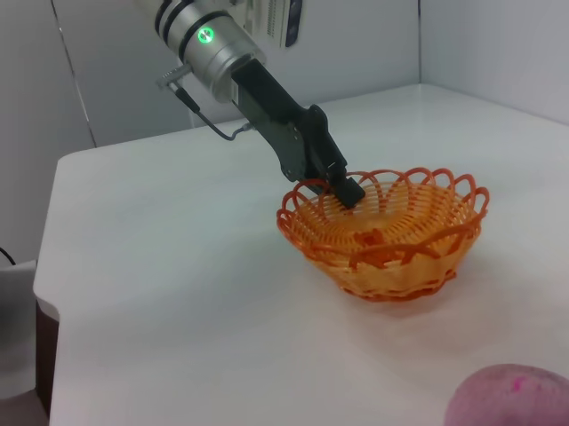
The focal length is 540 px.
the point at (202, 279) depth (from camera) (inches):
16.9
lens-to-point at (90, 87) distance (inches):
41.5
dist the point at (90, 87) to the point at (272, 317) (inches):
33.1
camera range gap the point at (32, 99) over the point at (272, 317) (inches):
27.3
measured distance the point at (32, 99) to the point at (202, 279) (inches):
32.2
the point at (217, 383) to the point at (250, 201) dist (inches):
10.6
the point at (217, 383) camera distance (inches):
12.6
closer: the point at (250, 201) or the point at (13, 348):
point at (250, 201)
